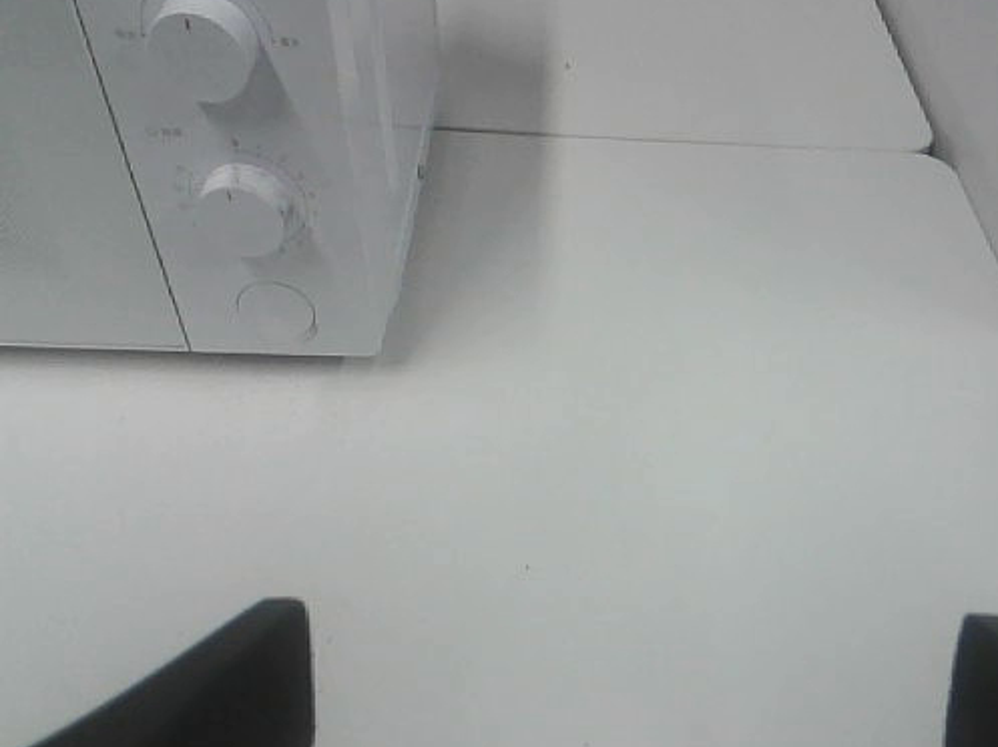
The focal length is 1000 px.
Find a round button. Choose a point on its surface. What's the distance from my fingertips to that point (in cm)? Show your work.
Where the fingertips would meet: pixel (645, 676), depth ≈ 12.0 cm
Round button: pixel (203, 39), depth ≈ 36.8 cm
Ahead = object depth − fingertip depth = 36.8 − 12.0 = 24.8 cm
Right of the fingertips ≈ -16.0 cm
Down from the fingertips ≈ -16.8 cm
Total distance = √(ahead² + right² + down²) = √(24.8² + (-16.0)² + (-16.8)²) = 34.0 cm
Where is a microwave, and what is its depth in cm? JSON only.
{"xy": [215, 131], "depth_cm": 41.1}
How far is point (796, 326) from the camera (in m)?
0.565
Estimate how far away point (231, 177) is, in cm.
41.6
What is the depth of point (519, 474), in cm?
47.3
